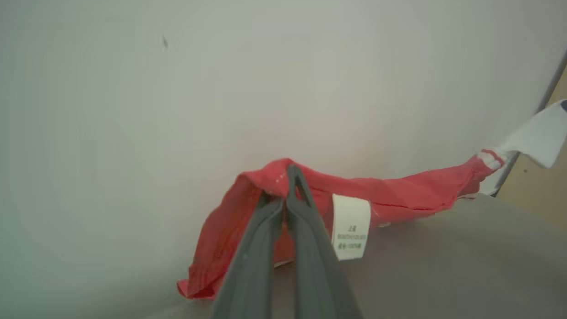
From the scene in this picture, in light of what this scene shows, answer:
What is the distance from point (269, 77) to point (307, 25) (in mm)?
85

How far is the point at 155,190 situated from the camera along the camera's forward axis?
0.904 ft

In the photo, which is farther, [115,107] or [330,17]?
[330,17]

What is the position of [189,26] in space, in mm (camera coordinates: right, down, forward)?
(-101, -142, 237)

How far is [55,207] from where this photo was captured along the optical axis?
22.8 cm

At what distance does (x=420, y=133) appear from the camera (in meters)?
0.523

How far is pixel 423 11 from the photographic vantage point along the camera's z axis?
1.275 feet

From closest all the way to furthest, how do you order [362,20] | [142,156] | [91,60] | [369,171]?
[91,60]
[142,156]
[362,20]
[369,171]

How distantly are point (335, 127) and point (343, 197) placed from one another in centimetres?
27.8

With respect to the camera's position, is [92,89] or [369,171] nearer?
[92,89]

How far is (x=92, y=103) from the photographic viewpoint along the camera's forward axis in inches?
8.58

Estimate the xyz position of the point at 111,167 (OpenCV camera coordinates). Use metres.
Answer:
(-0.195, 0.008, 0.244)

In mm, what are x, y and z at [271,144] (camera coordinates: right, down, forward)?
(-18, -23, 336)

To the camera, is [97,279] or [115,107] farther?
[97,279]

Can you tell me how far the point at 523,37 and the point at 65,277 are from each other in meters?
1.179

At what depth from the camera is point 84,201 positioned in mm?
241

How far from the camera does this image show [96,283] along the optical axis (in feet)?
0.905

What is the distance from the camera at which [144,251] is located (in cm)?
29.4

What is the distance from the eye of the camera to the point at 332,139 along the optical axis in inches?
15.48

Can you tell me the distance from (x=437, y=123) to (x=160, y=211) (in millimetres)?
621

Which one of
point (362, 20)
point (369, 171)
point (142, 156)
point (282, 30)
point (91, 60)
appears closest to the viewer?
point (91, 60)

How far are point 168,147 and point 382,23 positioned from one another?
0.373m

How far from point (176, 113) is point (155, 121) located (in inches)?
0.93
